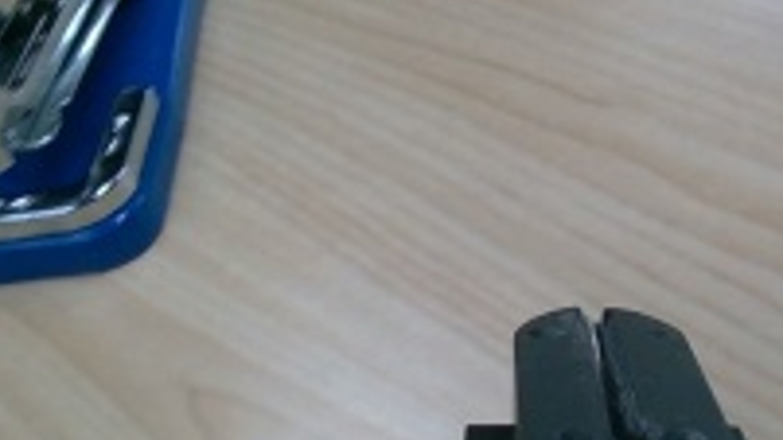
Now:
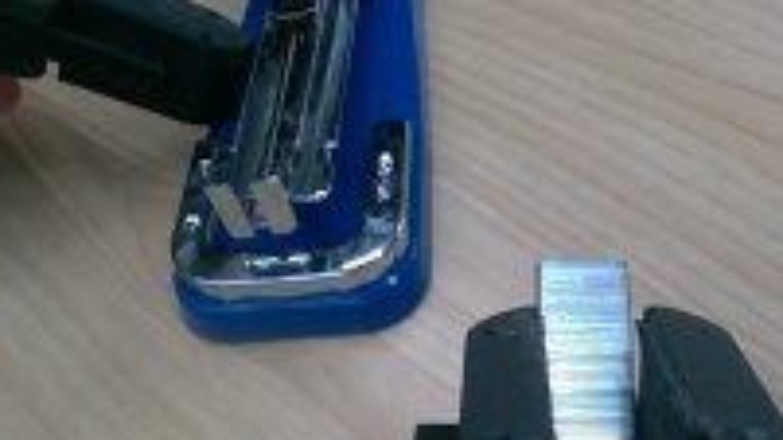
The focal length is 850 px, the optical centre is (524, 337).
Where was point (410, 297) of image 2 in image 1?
[140, 241]
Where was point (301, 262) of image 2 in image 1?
[25, 204]
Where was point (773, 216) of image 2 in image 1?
[484, 164]
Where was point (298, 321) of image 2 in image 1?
[27, 262]
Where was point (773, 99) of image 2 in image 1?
[503, 71]
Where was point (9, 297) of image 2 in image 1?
out of view
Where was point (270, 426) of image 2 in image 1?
out of view
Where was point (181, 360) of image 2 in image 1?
out of view
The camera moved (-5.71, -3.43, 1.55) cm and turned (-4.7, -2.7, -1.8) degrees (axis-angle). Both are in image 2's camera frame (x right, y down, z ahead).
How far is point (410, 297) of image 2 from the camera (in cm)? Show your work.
Same point in image 1: (140, 241)
Lens distortion: small
Without the rotation = (140, 241) rotated by (4.7, 2.7, 1.8) degrees = (187, 161)
Parallax in x = 187 - 410 = -223 px
Pixels from centre = 187 - 524 = -337 px
Depth = (focal length * move right - pixels from centre * move ahead) / parallax = (850 * (-5.71) - (-337) * 1.55) / (-223) = (-4853.5 - (-522.35)) / (-223) = -4331.15 / (-223) = 19.4 cm
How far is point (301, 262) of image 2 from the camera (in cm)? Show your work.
Same point in image 1: (25, 204)
Lens distortion: small
Without the rotation = (25, 204) rotated by (4.7, 2.7, 1.8) degrees = (75, 121)
Parallax in x = 75 - 301 = -226 px
Pixels from centre = 75 - 524 = -449 px
Depth = (focal length * move right - pixels from centre * move ahead) / parallax = (850 * (-5.71) - (-449) * 1.55) / (-226) = (-4853.5 - (-695.95)) / (-226) = -4157.55 / (-226) = 18.4 cm
